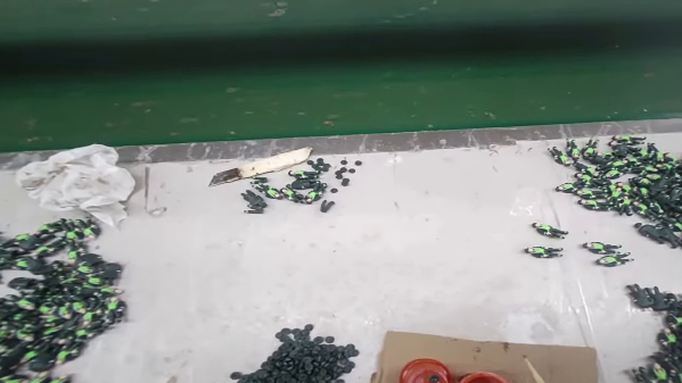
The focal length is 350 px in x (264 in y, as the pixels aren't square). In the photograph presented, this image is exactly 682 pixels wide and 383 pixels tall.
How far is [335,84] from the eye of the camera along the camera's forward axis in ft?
1.51

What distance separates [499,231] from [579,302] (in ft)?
0.34

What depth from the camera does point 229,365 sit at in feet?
0.87

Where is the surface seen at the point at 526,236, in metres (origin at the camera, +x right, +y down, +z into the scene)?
(0.168, 0.053, 0.293)

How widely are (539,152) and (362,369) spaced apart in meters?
0.32

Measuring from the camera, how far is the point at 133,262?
0.34 m

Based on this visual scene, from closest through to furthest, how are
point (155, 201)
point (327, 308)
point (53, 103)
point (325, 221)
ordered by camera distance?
point (327, 308), point (325, 221), point (155, 201), point (53, 103)

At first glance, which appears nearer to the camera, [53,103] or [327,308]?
[327,308]

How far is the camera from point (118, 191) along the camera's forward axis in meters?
0.38

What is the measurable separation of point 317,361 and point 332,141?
0.917 feet

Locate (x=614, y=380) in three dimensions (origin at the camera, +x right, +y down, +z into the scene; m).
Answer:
(0.202, 0.185, 0.209)

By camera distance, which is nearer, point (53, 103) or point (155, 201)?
point (155, 201)

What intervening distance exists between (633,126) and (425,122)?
8.99 inches

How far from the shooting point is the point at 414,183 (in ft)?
1.14

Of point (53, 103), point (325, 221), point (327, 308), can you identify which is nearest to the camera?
point (327, 308)

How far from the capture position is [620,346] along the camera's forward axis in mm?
224

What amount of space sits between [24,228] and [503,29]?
620 mm

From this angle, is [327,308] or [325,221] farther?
[325,221]

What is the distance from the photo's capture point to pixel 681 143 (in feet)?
1.08

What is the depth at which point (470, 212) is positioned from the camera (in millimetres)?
317

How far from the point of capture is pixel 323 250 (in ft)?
1.04

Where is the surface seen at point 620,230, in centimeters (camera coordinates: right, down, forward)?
(25.6, 4.5, 28.3)

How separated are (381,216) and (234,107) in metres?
0.25
